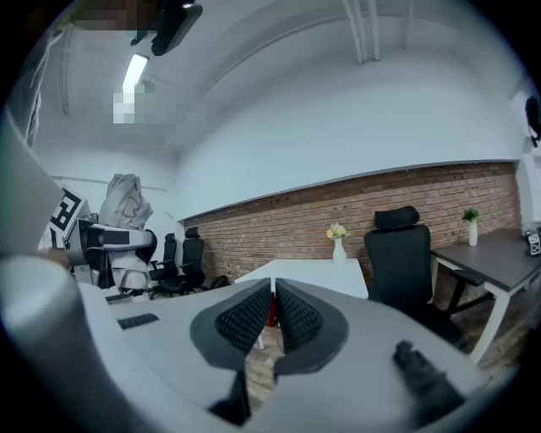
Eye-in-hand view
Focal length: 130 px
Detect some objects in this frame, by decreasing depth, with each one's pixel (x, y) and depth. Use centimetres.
- black office chair: [170, 270]; 195.4 cm
- black backpack: [222, 281]; 167.3 cm
- black office chair: [191, 282]; 163.9 cm
- yellow flower bouquet: [336, 231]; 91.2 cm
- white vase: [339, 254]; 89.6 cm

